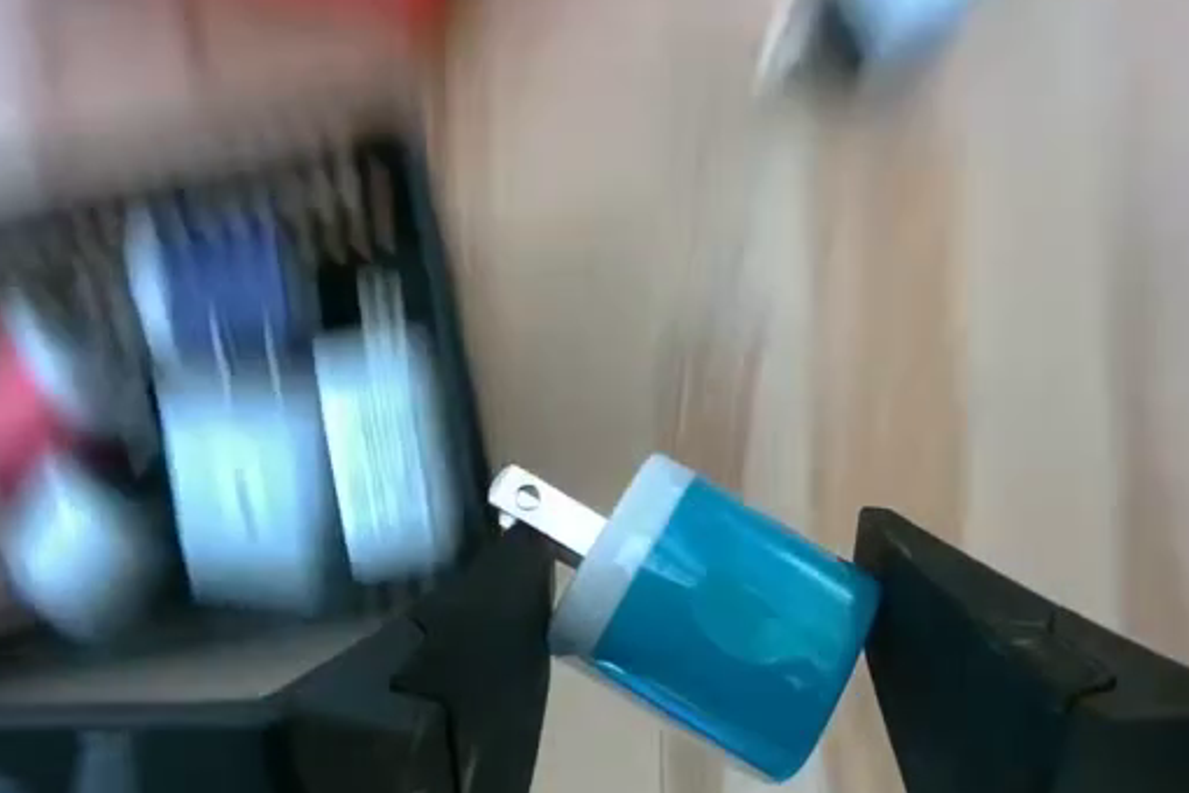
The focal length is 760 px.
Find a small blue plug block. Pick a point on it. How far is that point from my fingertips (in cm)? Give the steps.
Where the fingertips would meet: pixel (708, 542), depth ~ 11.0 cm
Small blue plug block: pixel (707, 619), depth ~ 8.5 cm
Forward = object depth - fingertip depth = 8.5 - 11.0 = -2.5 cm
Right of the fingertips ~ -0.2 cm
Down from the fingertips ~ 0.5 cm
Straight-line distance = sqrt(forward**2 + right**2 + down**2) = sqrt((-2.5)**2 + (-0.2)**2 + 0.5**2) = 2.6 cm
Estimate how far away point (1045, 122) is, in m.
0.208
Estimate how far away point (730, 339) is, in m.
0.211
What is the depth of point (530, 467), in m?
0.212
